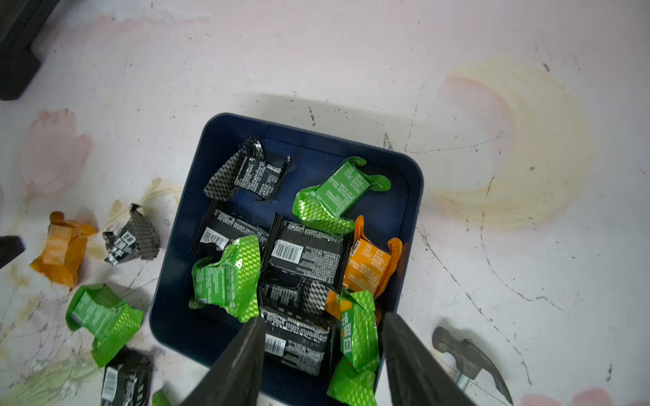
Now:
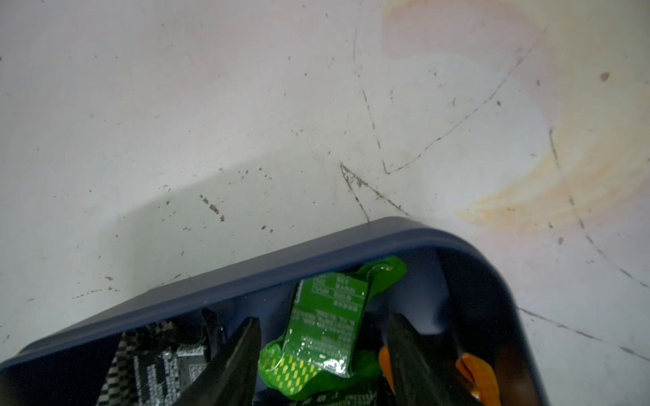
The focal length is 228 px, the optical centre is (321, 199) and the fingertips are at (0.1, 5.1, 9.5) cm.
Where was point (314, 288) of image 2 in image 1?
[345, 173]
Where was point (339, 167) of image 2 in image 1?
[384, 134]
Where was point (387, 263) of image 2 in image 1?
[383, 182]
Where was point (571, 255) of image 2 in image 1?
[468, 239]
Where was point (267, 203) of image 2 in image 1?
[339, 130]
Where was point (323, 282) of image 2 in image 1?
[350, 172]
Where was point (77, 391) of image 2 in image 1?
[219, 153]
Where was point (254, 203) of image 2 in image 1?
[333, 126]
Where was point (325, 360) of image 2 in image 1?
[332, 206]
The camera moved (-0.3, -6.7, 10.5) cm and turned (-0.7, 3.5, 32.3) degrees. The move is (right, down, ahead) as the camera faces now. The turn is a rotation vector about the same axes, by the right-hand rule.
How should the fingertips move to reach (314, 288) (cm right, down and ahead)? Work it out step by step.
Same point in image 1: (345, 173)
Lens distortion: small, but non-square pixels can throw off triangulation
Estimated depth ≈ 10.5 cm
Right of the camera ≈ -0.3 cm
Down from the camera ≈ 3.8 cm
From the fingertips = (right, down, depth) − fingertips = (-0.3, 3.8, 10.5) − (0.1, 5.1, 9.5) = (-0.4, -1.3, 1.0) cm
Would closing now pinch that exact spot? maybe
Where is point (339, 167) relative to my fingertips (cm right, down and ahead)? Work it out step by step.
Same point in image 1: (384, 134)
Lens distortion: small, but non-square pixels can throw off triangulation
Estimated depth ≈ 12.5 cm
Right of the camera ≈ 0.9 cm
Down from the camera ≈ -1.6 cm
From the fingertips = (right, down, depth) − fingertips = (0.9, -1.6, 12.5) − (0.1, 5.1, 9.5) = (0.8, -6.7, 3.0) cm
Would closing now pinch that exact spot? no
